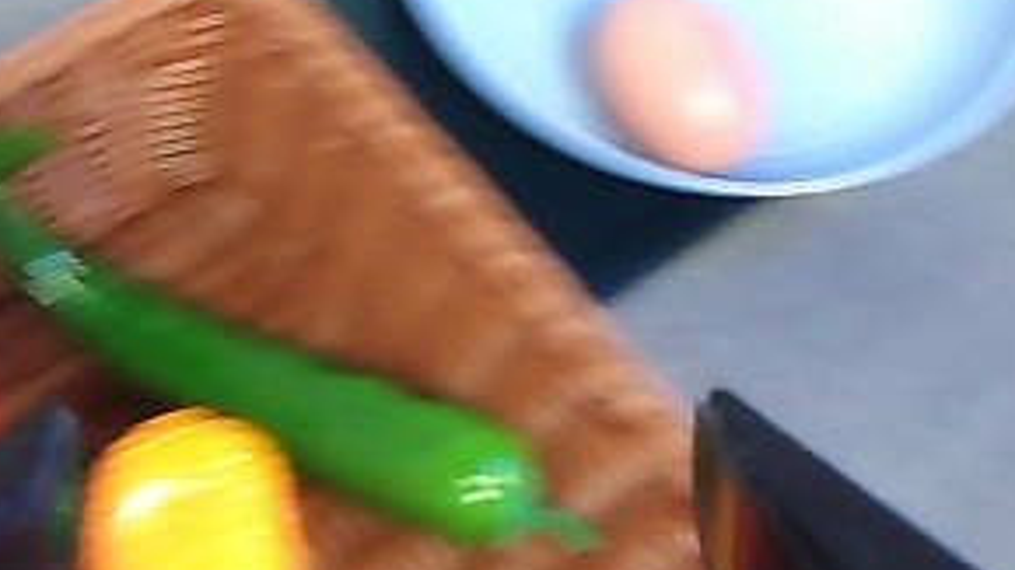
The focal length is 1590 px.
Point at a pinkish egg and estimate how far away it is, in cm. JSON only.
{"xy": [670, 61], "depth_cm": 45.3}
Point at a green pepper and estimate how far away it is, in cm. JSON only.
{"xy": [414, 459], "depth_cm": 38.6}
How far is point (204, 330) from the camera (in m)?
0.409
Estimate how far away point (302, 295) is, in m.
0.445
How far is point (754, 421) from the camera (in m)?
0.122
